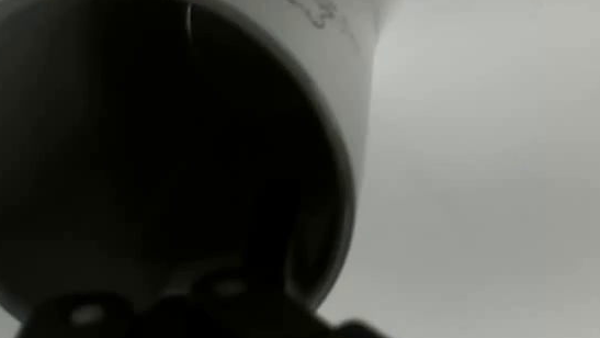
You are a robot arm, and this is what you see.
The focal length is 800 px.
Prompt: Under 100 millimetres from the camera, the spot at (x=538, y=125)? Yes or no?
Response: no

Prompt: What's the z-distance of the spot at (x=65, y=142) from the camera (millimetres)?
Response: 200 millimetres

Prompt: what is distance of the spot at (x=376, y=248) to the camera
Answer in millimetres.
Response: 297 millimetres

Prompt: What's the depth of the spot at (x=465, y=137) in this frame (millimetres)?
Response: 271 millimetres

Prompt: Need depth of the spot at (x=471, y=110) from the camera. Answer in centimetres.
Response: 26.6 centimetres

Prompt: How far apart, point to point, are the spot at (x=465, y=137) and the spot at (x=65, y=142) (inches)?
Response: 5.3 inches

